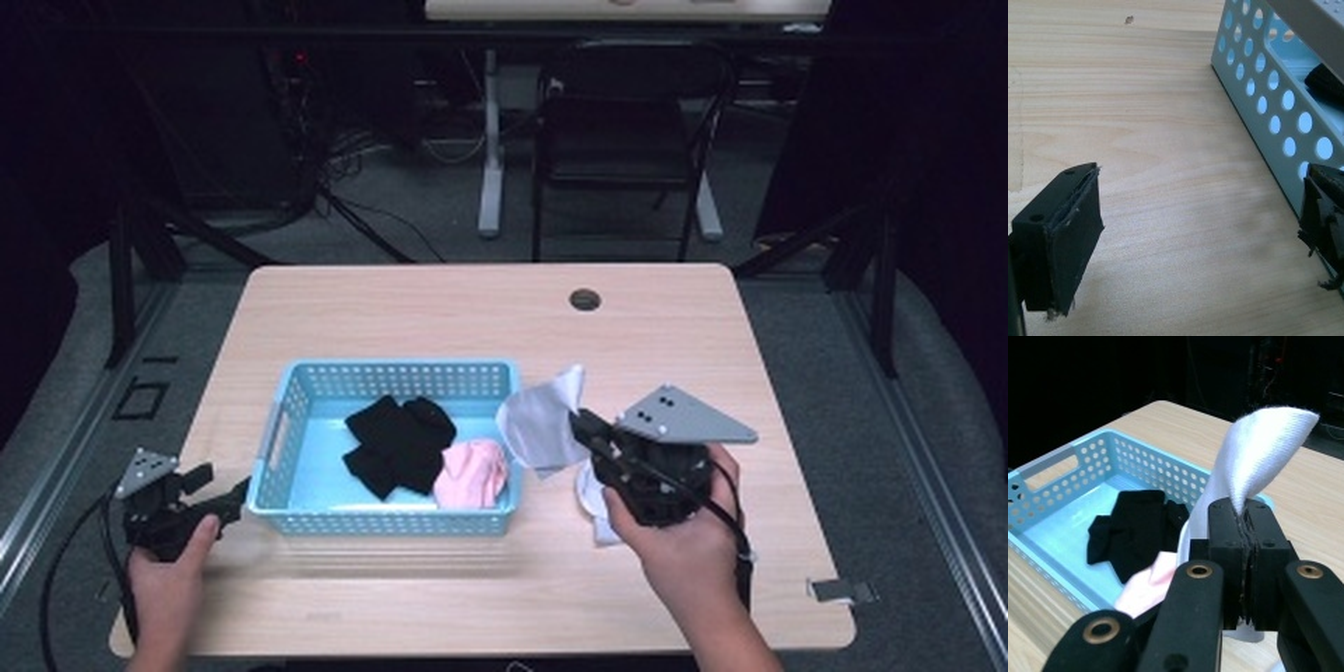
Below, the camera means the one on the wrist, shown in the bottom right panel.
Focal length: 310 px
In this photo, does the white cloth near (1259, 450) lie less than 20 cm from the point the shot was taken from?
yes

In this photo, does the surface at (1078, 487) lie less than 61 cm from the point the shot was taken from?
yes

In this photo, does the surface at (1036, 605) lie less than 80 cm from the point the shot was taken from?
yes

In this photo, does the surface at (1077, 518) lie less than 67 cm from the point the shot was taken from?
yes

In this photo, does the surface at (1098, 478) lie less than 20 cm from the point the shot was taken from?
no

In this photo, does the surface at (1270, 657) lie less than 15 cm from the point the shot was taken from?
no

